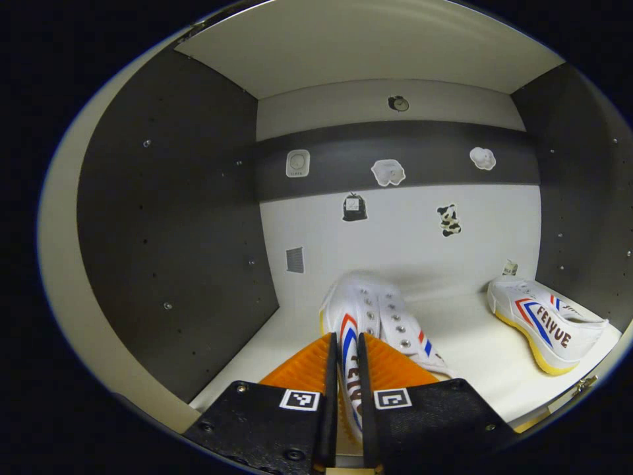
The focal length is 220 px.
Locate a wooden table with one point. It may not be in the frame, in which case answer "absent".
absent
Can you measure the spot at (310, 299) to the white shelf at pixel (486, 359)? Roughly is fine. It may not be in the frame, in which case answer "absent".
around 28 centimeters
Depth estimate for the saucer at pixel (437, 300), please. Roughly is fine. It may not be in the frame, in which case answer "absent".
absent
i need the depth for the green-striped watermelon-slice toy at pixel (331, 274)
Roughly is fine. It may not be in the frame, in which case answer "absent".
absent
